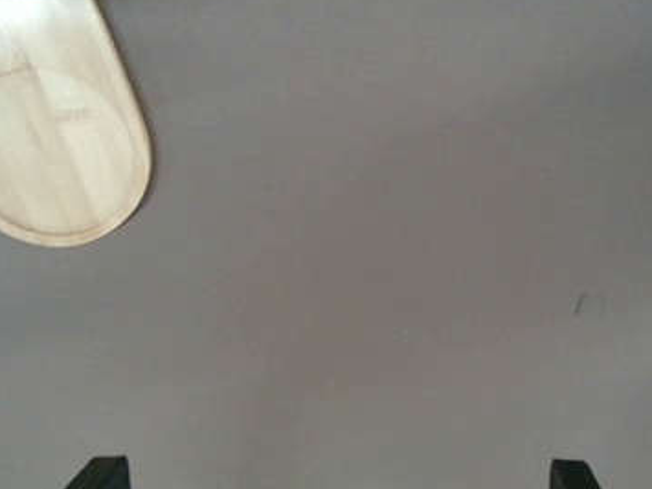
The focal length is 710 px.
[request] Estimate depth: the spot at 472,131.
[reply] ~20.5 in.
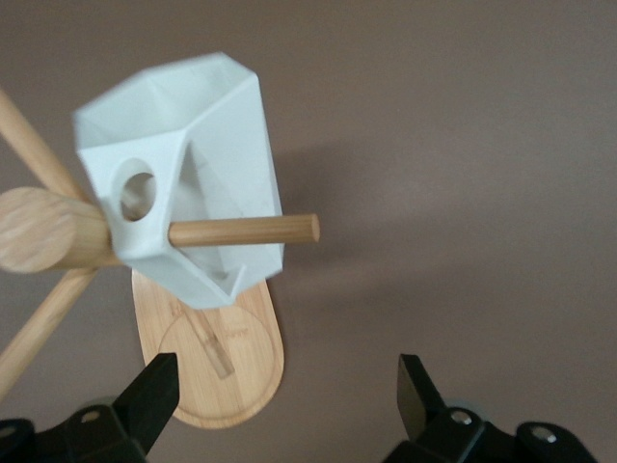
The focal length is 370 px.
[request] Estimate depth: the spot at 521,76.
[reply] ~18.1 in.
